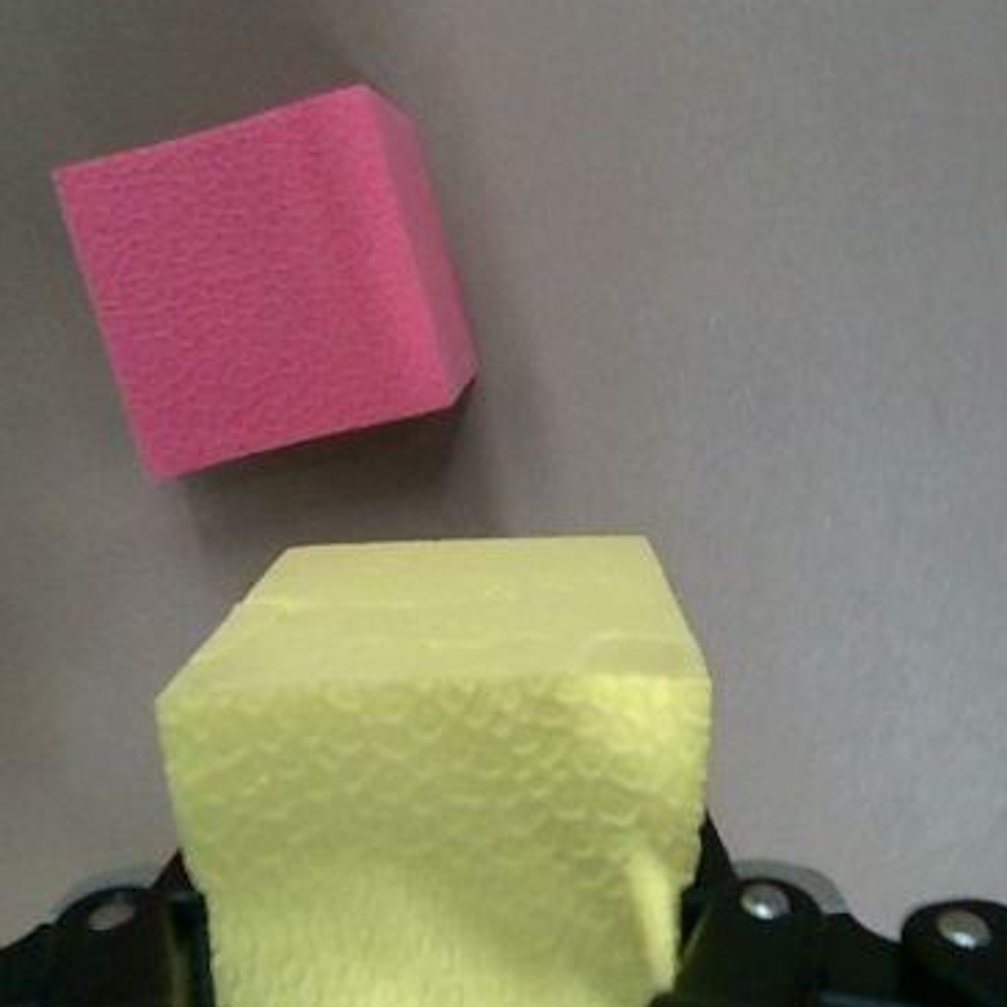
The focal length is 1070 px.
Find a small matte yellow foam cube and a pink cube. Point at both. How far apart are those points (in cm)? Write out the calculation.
Small matte yellow foam cube: at (434, 749), depth ≈ 11.4 cm
Pink cube: at (263, 260), depth ≈ 19.1 cm
Offset across the image ≈ 7.3 cm
Depth offset = 19.1 - 11.4 = 7.7 cm
Distance = √(offset across the image² + depth offset²) = √(7.3² + 7.7²) = 10.6 cm
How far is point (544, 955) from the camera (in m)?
0.119
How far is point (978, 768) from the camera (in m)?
0.261
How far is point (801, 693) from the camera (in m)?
0.260
